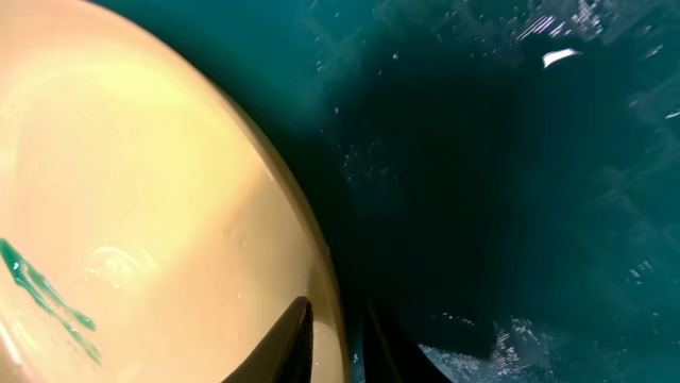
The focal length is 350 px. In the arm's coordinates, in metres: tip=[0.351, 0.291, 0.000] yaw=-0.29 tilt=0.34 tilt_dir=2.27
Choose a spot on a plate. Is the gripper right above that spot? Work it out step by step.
Plate: at (159, 213)
Spot straight below the gripper: (336, 316)
Error right in the picture ≈ -0.057 m
Error up in the picture ≈ 0.024 m
Picture right, in the arm's axes = (cos(yaw), sin(yaw)) = (cos(-0.29), sin(-0.29)) = (0.958, -0.286)
Picture up, in the arm's axes = (-sin(yaw), cos(yaw)) = (0.286, 0.958)
Move = error right × picture right + error up × picture up = -0.057 × (0.958, -0.286) + 0.024 × (0.286, 0.958) = (-0.048, 0.039) m
Target = tip + move = (0.351, 0.291) + (-0.048, 0.039) = (0.303, 0.330) m
Distance to move = √((-0.048)² + 0.039²) = 0.062 m
Lined up (within 0.02 m)? 0.062 ≥ 0.02, so no
